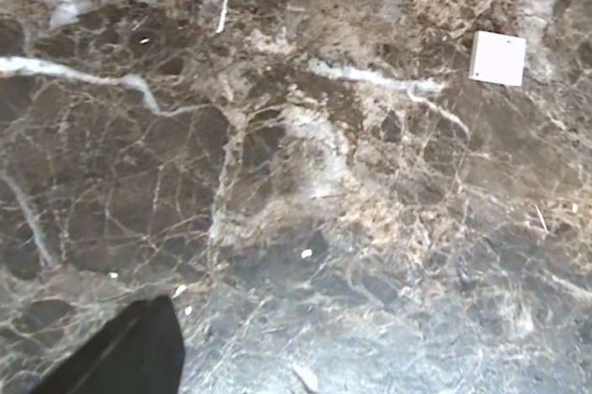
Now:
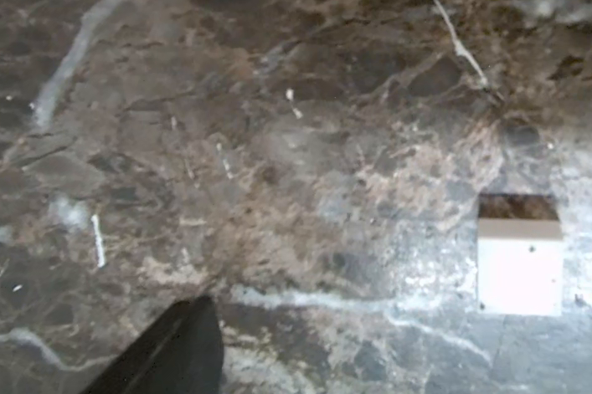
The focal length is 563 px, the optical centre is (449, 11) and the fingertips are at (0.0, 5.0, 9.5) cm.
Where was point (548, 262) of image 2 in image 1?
[516, 52]
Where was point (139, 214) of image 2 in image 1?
out of view
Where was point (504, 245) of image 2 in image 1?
[493, 38]
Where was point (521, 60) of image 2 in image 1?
out of view
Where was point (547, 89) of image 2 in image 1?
out of view
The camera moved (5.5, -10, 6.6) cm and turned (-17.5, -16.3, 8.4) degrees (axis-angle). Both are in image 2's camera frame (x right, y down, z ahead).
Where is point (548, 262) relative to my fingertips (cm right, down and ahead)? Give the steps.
In image 1: (516, 52)
Lens distortion: small
Corrected for the turn = (516, 52) rotated by (17.5, 16.3, -8.4) degrees = (687, -151)
Shift in y = -151 − 262 = -413 px
Pixels from centre = -151 − 11 = -162 px
Depth = (focal length × move down − pixels from centre × move ahead) / shift = (563 × (-10) − (-162) × 6.6) / (-413) = (-5630 − (-1069.2)) / (-413) = -4560.8 / (-413) = 11.0 cm
Right of the camera ≈ 1.9 cm
Down from the camera ≈ 4.6 cm
Offset = (right, down, depth) − fingertips = (1.9, 4.6, 11.0) − (0.0, 5.0, 9.5) = (1.9, -0.4, 1.5) cm
Would closing now pinch that exact spot? no
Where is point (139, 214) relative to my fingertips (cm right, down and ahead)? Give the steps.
In image 1: out of view, so can't triangulate
Depth by eye ≈ 12.5 cm
Right of the camera ≈ -6.9 cm
Down from the camera ≈ 4.2 cm
Offset = (right, down, depth) − fingertips = (-6.9, 4.2, 12.5) − (0.0, 5.0, 9.5) = (-6.9, -0.8, 3.0) cm
Would closing now pinch that exact spot? no
